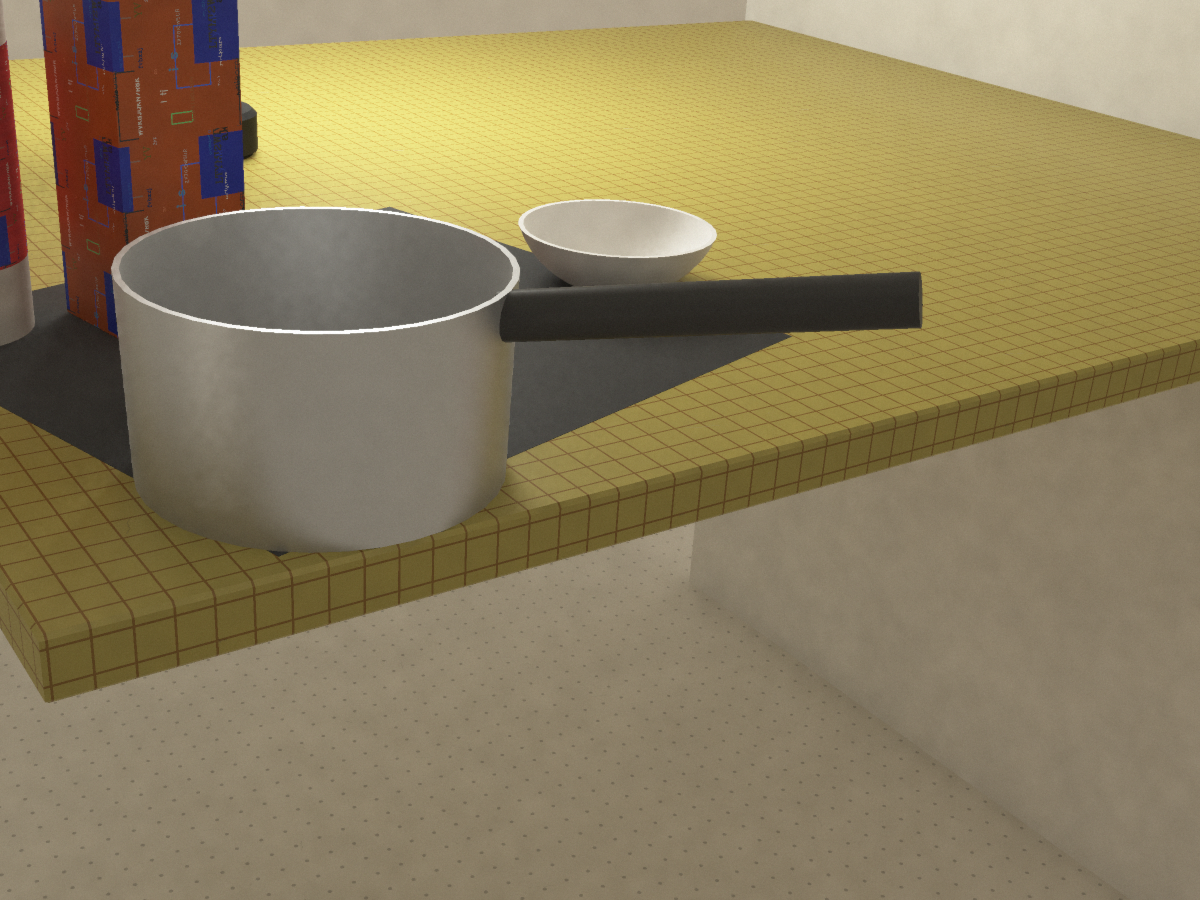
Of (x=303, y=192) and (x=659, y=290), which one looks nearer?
(x=659, y=290)

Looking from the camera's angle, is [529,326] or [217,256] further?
[217,256]

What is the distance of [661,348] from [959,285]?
0.809ft

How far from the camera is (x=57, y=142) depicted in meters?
0.793

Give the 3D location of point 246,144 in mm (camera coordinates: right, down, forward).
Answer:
(-267, -231, 1147)

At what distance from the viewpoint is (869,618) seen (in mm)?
1955

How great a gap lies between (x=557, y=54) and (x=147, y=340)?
1108mm

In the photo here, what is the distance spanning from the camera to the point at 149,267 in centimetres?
66.8

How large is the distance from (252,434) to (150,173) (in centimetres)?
24.5

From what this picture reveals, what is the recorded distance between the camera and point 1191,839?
63.10 inches

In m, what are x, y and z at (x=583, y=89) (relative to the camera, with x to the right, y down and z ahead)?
(-0.016, -0.349, 1.468)

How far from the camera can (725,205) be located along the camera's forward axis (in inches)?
44.14

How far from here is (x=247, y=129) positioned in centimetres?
114.4

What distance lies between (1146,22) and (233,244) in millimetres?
1072

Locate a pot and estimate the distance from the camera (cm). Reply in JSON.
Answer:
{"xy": [379, 395], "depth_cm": 58.8}

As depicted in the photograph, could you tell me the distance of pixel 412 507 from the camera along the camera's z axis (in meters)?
0.618

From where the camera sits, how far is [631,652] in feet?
6.844

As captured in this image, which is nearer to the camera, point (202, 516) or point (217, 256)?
point (202, 516)
